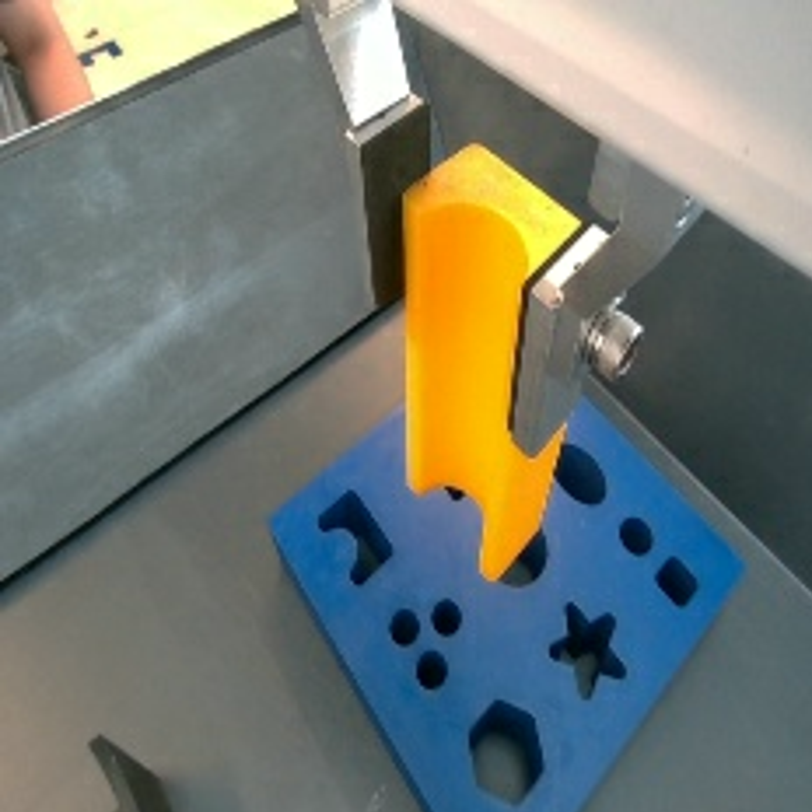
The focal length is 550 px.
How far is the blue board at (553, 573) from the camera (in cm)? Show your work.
Real size: about 22.9 cm
Endpoints: (376, 718), (664, 484)
Size in pixels = sqrt((664 - 376)^2 + (718 - 484)^2) = 371 px
Distance = focal length * real size / size in pixels = 550 * 22.9 / 371 = 33.9 cm
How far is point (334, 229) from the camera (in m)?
0.507
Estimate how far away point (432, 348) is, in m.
0.168
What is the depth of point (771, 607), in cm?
39.6
